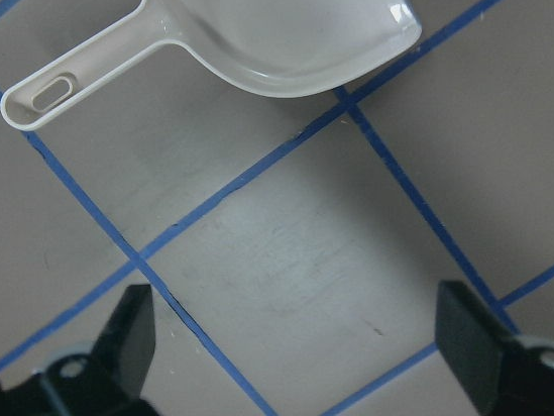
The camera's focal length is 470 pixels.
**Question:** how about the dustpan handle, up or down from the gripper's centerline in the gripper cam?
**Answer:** Up

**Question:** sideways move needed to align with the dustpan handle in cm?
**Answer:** 15.8 cm left

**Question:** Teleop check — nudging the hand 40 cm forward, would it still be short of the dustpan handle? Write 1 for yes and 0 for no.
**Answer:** 0

